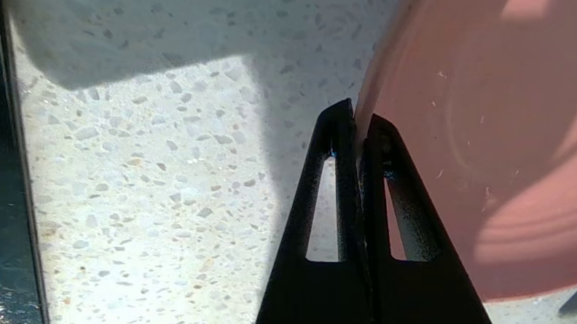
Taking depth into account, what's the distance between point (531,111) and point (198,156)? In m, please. Roughly 0.119 metres
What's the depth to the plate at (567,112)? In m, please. Roughly 0.175 metres
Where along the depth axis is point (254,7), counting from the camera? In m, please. Roughly 0.116 metres
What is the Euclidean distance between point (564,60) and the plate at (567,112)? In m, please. Roughly 0.025 metres
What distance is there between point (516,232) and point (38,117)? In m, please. Roughly 0.183 metres
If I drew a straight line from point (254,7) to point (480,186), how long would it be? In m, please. Roughly 0.118 metres
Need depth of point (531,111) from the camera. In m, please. Roughly 0.170 metres
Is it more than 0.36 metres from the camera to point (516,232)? No
